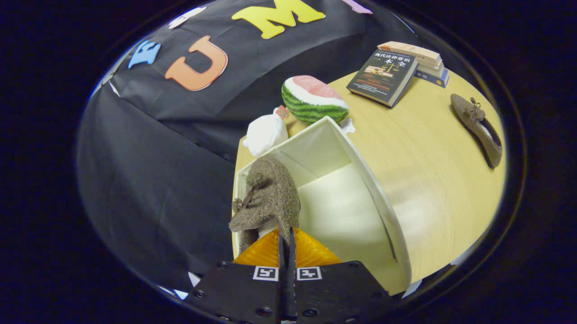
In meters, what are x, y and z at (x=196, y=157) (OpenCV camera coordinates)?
(-0.568, -0.044, 0.725)

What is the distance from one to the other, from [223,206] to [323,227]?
0.756 metres

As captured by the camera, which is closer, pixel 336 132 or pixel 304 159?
pixel 336 132

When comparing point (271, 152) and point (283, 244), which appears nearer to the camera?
point (283, 244)

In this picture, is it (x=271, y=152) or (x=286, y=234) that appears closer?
(x=286, y=234)

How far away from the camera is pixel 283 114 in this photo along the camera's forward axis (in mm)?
452

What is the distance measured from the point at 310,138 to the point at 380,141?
20.9cm

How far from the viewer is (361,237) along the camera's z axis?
21.0 centimetres

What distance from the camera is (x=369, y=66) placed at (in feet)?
1.047

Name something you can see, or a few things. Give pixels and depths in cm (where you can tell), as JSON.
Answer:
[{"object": "small bow", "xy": [247, 197]}, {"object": "light wooden round table", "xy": [432, 171]}, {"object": "plush watermelon slice", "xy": [314, 100], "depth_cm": 32.0}, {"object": "open cream-white rectangular storage box", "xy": [387, 211]}, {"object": "white plush toy", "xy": [266, 133], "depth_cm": 39.3}]

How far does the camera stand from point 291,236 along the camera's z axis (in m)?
0.115

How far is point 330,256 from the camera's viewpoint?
8.1 cm

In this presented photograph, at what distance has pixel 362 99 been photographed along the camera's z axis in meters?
0.399

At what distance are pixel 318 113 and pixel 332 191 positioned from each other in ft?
0.690

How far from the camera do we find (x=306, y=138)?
0.208m

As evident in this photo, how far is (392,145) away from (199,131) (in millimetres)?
890

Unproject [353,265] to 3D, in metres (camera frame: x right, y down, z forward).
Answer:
(0.037, 0.070, 0.060)

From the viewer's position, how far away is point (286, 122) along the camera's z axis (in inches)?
21.32
